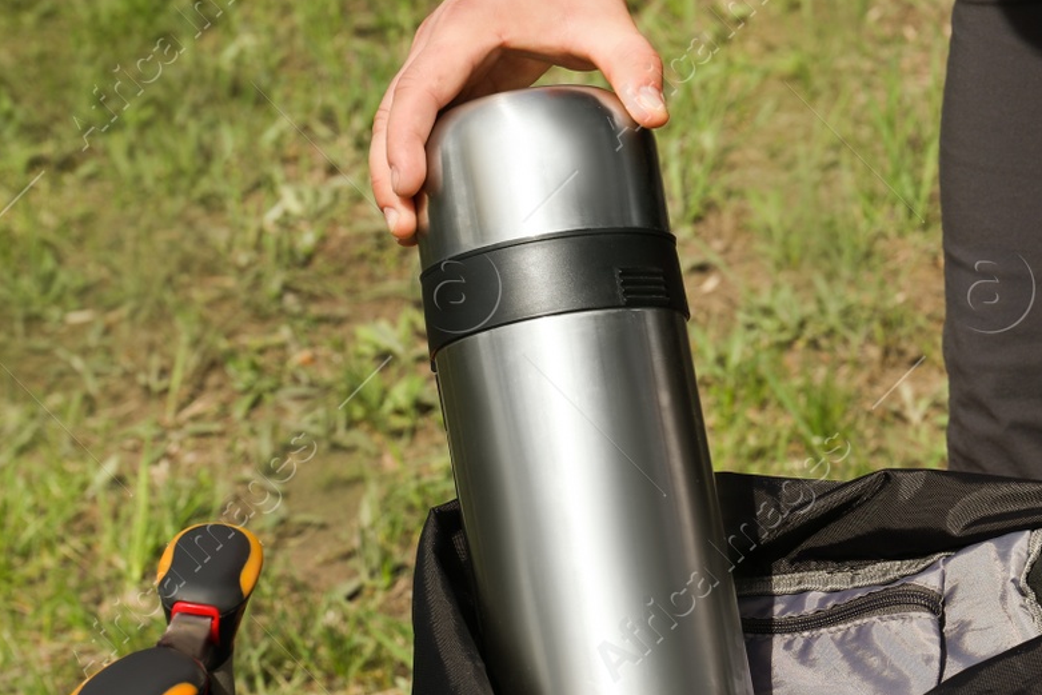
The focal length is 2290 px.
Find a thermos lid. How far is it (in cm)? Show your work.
Pixel: (537, 171)
Opposite edges: (420, 190), (655, 152)
Size in the image = √((655 − 420)² + (190 − 152)²) = 238 px
Real size ≈ 8.5 cm
Distance = focal length × real size ÷ size in the image = 2290 × 8.5 ÷ 238 = 81.8 cm
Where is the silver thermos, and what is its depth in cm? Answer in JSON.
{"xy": [587, 470], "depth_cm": 81.9}
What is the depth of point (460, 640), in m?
0.839
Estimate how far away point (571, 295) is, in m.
0.817
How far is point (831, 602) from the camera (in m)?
0.942
